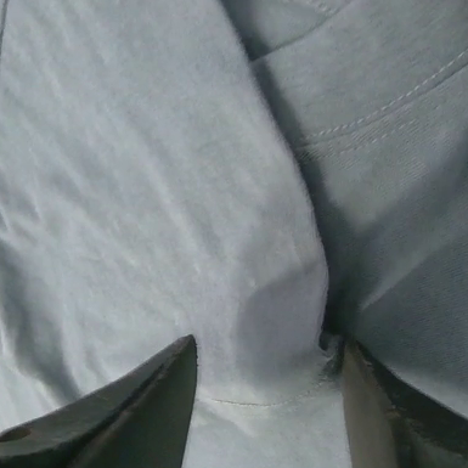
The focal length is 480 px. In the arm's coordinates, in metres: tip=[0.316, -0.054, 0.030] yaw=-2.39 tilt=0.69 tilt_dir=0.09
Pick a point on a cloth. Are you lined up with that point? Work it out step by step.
Cloth: at (122, 176)
Where the gripper would land if lowered straight down: (285, 334)
Gap right in the image ≈ -0.076 m
Gap up in the image ≈ 0.041 m
Image right, in the arm's axes = (cos(yaw), sin(yaw)) = (cos(-2.39), sin(-2.39)) = (-0.731, -0.683)
Image up, in the arm's axes = (-sin(yaw), cos(yaw)) = (0.683, -0.731)
Move = gap right × image right + gap up × image up = -0.076 × (-0.731, -0.683) + 0.041 × (0.683, -0.731) = (0.084, 0.022) m
Goal = tip + move = (0.316, -0.054) + (0.084, 0.022) = (0.400, -0.032) m
Length of the move = √(0.084² + 0.022²) = 0.087 m
Lined up (within 0.02 m)? 0.087 ≥ 0.02, so no
